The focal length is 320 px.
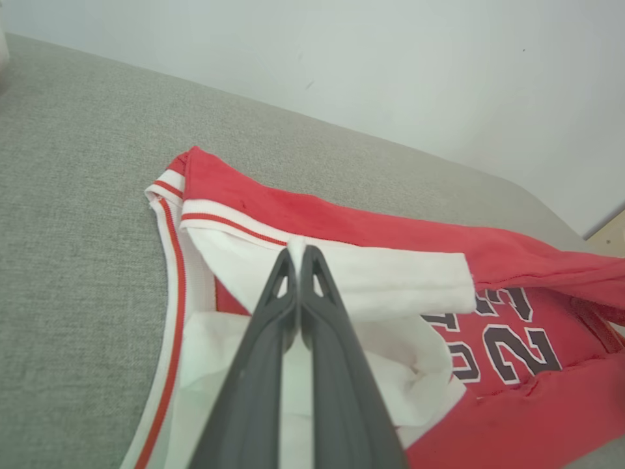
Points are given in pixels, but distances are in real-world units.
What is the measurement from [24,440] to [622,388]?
365mm

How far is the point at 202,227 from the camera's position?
160 millimetres

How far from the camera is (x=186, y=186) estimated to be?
173mm

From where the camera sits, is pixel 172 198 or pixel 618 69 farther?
pixel 618 69

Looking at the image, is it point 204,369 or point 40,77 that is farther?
point 40,77

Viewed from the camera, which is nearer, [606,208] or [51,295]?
[51,295]

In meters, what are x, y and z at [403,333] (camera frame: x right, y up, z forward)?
(0.047, -0.051, 0.162)

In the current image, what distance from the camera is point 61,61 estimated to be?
25.8 cm

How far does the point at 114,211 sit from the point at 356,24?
50.6 cm

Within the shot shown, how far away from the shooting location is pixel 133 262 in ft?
0.489

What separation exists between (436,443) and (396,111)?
0.606 metres

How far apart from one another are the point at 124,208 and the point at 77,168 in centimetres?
4.0

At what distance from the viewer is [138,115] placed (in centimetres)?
23.6

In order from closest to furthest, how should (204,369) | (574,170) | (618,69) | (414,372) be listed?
1. (204,369)
2. (414,372)
3. (618,69)
4. (574,170)

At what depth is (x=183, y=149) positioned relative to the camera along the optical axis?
226 millimetres

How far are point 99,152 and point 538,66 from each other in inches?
31.72

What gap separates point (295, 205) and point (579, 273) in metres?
0.230

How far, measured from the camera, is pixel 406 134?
0.678 meters

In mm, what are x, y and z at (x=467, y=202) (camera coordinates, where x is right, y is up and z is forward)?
(195, 40, 406)

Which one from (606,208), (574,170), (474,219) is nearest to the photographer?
(474,219)

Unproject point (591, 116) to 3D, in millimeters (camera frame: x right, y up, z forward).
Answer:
(684, 289, 790)

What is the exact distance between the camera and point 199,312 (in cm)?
14.2

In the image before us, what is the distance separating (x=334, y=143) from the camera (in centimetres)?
36.0
